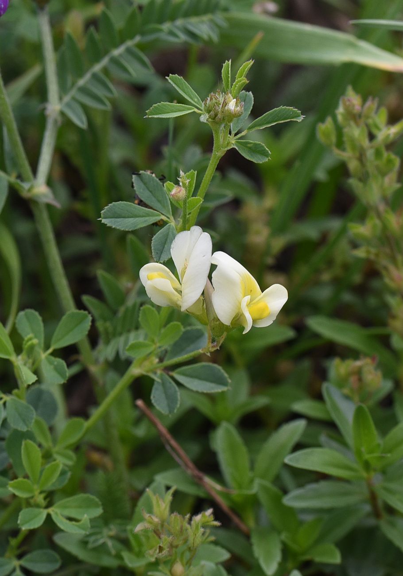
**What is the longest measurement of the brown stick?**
approx. 0.049 meters

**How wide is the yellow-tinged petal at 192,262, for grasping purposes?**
approx. 0.008 meters

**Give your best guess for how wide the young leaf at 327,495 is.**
approx. 0.008 meters

